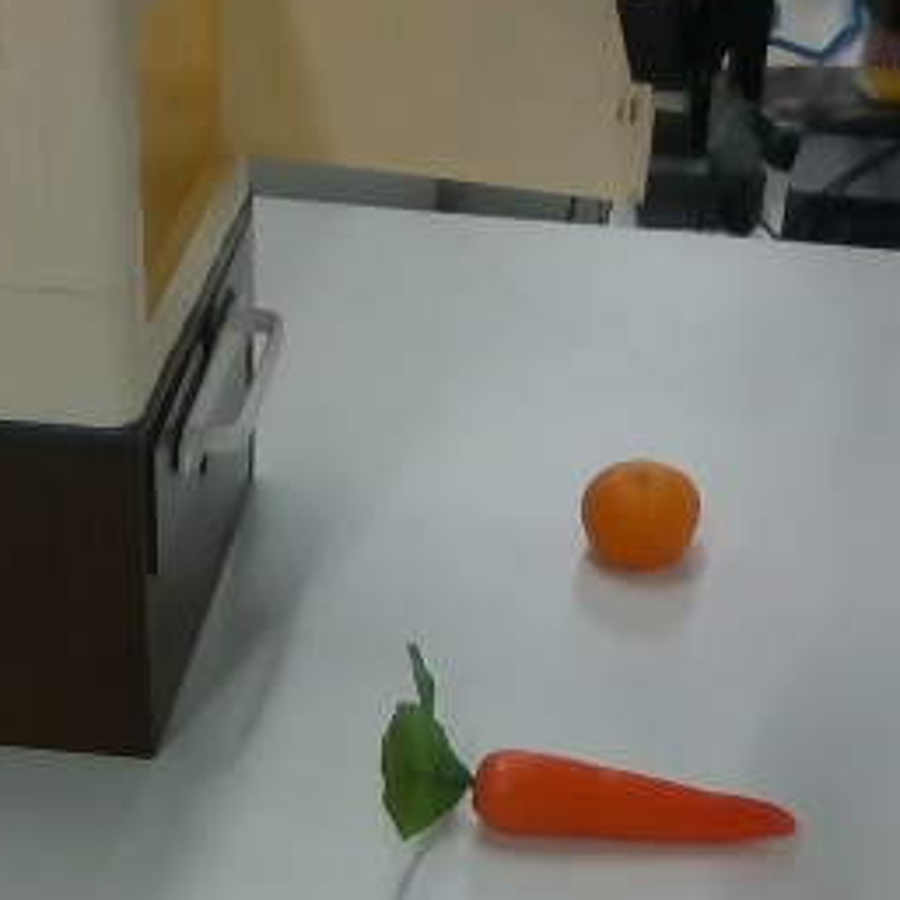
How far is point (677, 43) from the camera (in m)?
1.024
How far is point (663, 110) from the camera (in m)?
1.072
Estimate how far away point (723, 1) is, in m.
1.054
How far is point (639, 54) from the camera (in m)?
1.038
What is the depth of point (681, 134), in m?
1.076
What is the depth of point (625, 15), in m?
1.017
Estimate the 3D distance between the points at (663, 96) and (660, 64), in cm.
2.6
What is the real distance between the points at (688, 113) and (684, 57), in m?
0.041
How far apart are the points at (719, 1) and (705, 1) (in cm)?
2.7
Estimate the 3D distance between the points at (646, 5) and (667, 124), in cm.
8.2
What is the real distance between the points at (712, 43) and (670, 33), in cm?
6.4
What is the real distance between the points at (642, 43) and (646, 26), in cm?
1.2
